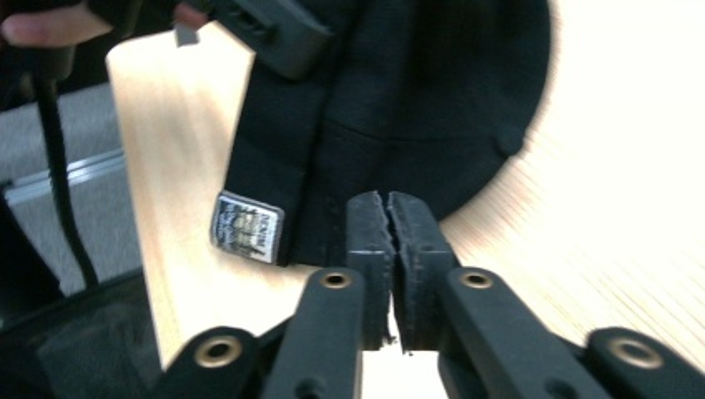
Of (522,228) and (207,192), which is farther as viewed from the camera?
(207,192)

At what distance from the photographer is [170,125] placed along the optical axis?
26.1cm

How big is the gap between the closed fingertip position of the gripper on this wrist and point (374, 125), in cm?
4.9

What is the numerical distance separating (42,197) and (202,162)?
124.6 cm

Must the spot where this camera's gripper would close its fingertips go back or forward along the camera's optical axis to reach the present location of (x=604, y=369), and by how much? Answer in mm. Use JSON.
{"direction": "back", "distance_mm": 61}

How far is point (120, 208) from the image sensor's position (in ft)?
3.564

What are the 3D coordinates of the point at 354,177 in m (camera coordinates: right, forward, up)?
(0.001, 0.154, 0.009)

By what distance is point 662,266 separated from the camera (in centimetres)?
18.0

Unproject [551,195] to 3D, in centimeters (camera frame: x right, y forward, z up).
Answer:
(11.7, 21.2, 0.2)

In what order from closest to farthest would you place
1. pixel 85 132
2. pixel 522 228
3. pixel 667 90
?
pixel 522 228, pixel 667 90, pixel 85 132

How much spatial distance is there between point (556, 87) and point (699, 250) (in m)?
0.154

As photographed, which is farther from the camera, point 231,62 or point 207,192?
point 231,62

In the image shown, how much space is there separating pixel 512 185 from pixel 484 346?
0.184 metres

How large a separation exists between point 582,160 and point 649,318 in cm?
10.5

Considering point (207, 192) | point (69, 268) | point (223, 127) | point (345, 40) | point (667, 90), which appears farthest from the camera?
point (69, 268)

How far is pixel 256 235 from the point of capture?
0.165m

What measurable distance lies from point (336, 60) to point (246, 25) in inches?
1.35

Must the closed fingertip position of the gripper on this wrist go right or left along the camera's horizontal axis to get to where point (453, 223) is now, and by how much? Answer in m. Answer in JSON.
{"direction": "right", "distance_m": 0.047}

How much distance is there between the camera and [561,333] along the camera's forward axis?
0.160 meters

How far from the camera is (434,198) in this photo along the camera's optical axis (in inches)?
7.57

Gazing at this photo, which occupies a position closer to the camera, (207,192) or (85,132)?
(207,192)

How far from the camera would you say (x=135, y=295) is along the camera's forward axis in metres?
0.326

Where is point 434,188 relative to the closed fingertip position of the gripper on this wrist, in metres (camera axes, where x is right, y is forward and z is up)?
(0.035, 0.078, 0.012)

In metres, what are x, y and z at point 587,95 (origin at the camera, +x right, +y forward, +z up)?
(0.183, 0.278, 0.080)

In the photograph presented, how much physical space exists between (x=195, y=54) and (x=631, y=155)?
1.164 ft

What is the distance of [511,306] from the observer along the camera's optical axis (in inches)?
2.41

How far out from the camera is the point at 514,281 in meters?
0.176
